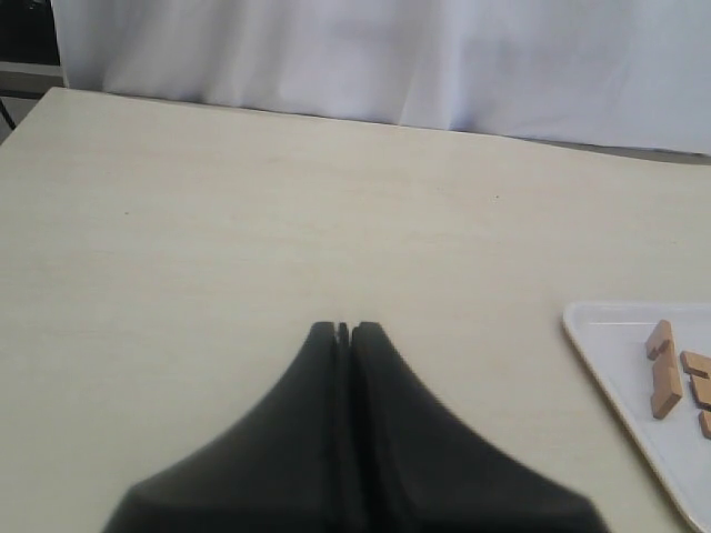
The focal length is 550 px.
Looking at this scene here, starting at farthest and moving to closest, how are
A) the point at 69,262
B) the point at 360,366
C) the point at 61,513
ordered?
1. the point at 69,262
2. the point at 61,513
3. the point at 360,366

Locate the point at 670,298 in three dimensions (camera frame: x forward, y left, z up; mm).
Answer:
(469, -269, -48)

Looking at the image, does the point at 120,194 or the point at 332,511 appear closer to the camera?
the point at 332,511

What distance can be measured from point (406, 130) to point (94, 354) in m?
0.466

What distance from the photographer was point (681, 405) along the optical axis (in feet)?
1.209

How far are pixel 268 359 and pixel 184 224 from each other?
161mm

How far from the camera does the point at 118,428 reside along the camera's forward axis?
11.57 inches

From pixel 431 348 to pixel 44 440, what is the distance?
0.766 feet

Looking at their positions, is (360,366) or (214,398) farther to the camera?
(214,398)

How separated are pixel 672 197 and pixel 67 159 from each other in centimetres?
64.6

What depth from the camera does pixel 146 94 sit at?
0.646 meters

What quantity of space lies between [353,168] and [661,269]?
0.309 m

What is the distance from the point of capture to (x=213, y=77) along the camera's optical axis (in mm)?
638

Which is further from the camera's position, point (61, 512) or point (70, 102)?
point (70, 102)

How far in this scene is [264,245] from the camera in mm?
444

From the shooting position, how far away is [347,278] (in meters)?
0.427

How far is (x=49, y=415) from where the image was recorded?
294mm

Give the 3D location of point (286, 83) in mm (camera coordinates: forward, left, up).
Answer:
(648, 79, 187)

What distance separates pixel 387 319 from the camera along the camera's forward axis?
39.4 centimetres

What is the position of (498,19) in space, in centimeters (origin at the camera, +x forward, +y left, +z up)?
(61.0, -16.0, 24.6)

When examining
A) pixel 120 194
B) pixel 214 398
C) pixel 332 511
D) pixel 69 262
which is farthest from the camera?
pixel 120 194

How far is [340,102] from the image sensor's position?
0.670 metres

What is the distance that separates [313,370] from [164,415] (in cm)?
24.5
